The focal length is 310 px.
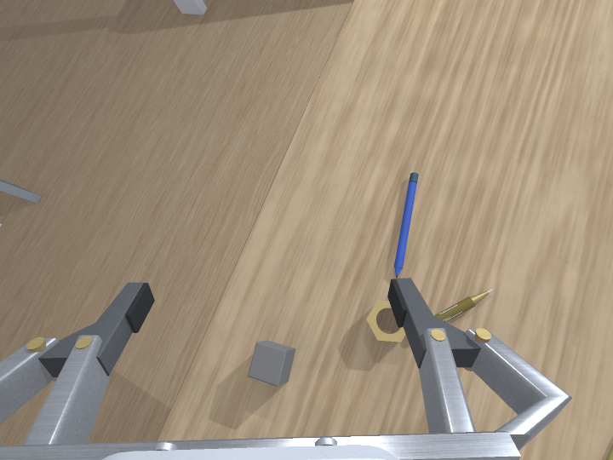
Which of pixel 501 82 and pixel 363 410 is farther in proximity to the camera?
pixel 501 82

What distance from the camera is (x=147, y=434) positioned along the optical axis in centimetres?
125.0

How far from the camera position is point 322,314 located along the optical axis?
1.123 feet

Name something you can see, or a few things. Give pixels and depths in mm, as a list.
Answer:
- pen [461,307]: 299 mm
- cube [272,363]: 307 mm
- nut [375,327]: 305 mm

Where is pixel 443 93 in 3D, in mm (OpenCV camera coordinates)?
(171, -170, 382)

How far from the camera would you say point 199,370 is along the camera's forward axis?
14.17 inches

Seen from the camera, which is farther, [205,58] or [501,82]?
[205,58]

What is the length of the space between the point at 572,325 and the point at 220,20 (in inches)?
88.32

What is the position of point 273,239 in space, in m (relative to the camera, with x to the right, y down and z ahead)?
(-0.041, 0.012, 0.384)

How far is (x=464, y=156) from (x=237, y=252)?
1157mm

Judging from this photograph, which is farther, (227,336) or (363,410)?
(227,336)

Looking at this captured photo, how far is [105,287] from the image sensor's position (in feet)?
4.975

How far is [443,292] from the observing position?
31.7 cm

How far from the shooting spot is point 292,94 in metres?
1.566

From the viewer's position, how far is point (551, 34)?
0.368 m

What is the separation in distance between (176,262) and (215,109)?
85.0 centimetres

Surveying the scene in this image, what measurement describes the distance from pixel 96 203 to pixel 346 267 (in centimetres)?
182.2

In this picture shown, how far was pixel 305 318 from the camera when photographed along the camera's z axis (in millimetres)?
346
